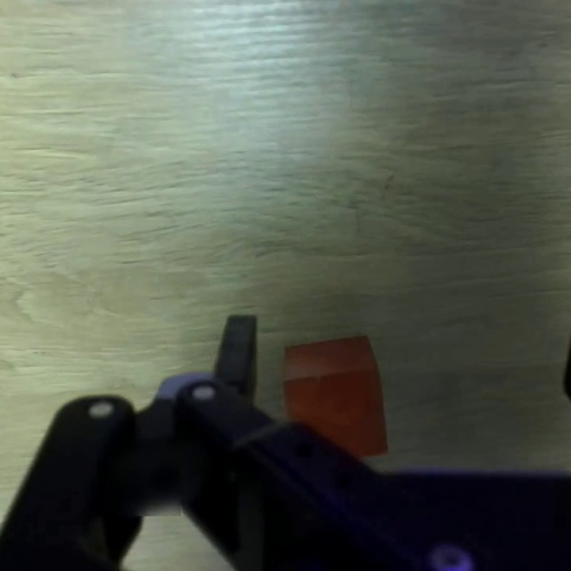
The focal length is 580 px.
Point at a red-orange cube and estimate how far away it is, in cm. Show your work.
Pixel: (331, 369)
Edge pixels: (286, 407), (381, 393)
Size in the image = sqrt((381 - 286)^2 + (407 - 393)^2) = 96 px
Physical size: about 3.9 cm
Distance from the camera = focal length * physical size / size in the image = 580 * 3.9 / 96 = 23.6 cm
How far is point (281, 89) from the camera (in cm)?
24.8
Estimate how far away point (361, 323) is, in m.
0.271
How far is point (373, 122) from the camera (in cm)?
25.1
